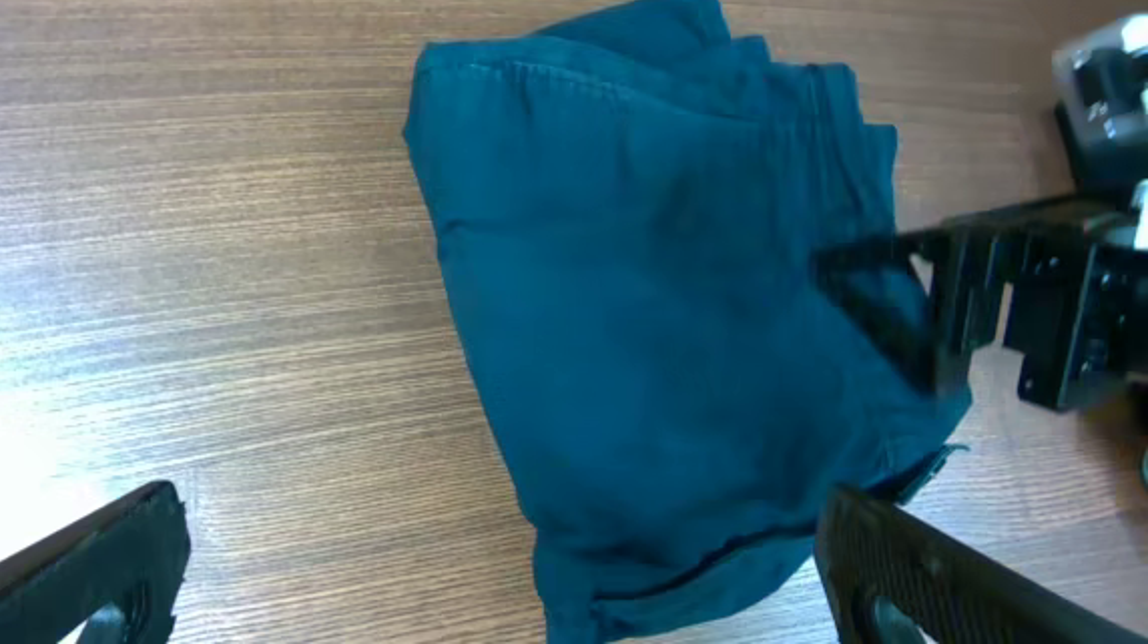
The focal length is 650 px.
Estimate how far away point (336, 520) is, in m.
0.296
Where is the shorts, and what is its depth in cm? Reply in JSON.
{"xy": [667, 283], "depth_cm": 32.1}
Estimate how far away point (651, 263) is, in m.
0.321
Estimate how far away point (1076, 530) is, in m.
0.372
